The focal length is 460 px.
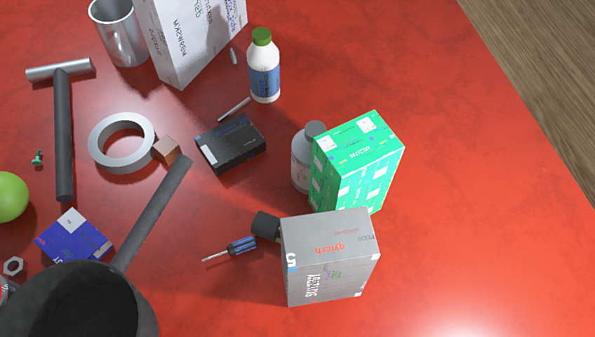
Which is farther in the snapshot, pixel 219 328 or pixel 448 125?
pixel 448 125

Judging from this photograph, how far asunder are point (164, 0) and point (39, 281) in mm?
424

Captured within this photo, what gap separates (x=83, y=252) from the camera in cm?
64.7

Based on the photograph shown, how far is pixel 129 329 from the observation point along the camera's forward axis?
61.6 centimetres

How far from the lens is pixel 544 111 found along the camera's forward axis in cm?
159.0

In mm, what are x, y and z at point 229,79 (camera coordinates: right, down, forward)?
(-125, -165, 847)

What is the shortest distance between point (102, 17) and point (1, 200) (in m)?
0.37

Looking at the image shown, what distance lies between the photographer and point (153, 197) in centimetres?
59.8

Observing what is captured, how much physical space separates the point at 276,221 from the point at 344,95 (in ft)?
0.95

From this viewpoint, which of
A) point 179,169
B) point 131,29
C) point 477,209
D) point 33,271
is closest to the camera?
point 179,169

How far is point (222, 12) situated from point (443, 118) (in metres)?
0.44

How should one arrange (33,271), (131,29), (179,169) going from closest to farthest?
1. (179,169)
2. (33,271)
3. (131,29)

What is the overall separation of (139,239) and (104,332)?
147 mm

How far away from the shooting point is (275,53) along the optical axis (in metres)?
0.74

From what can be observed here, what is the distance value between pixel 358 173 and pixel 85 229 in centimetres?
40.6

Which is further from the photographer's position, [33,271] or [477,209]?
[477,209]

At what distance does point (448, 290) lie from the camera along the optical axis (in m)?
0.65

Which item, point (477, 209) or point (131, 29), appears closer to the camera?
point (477, 209)

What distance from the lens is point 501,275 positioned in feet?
2.19

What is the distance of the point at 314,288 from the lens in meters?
0.58

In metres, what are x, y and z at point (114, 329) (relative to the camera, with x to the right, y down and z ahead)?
(-0.246, 0.217, 0.616)

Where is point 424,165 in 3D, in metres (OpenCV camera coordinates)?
(0.212, -0.005, 0.759)

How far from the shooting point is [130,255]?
576 mm
